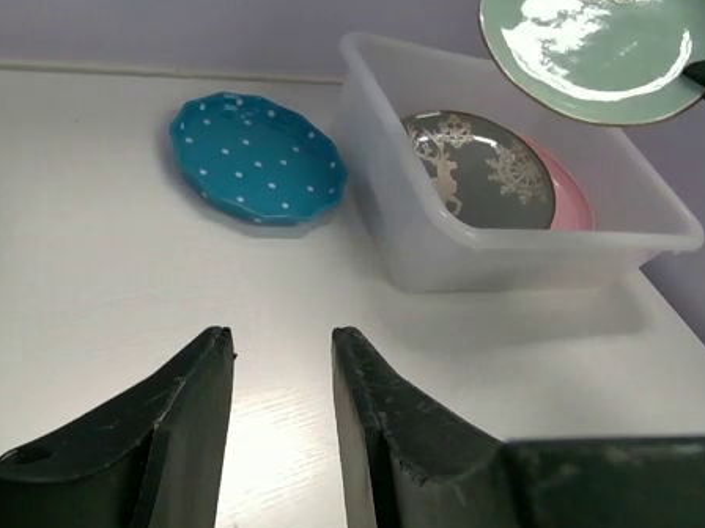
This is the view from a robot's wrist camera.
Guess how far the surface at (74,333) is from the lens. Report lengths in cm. 45.0 cm
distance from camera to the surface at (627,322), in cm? 77.3 cm
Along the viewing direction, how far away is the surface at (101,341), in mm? 456 mm
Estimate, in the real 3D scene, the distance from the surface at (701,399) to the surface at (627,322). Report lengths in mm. 115 mm
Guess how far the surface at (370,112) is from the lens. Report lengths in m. 0.636 m
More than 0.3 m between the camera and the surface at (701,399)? Yes
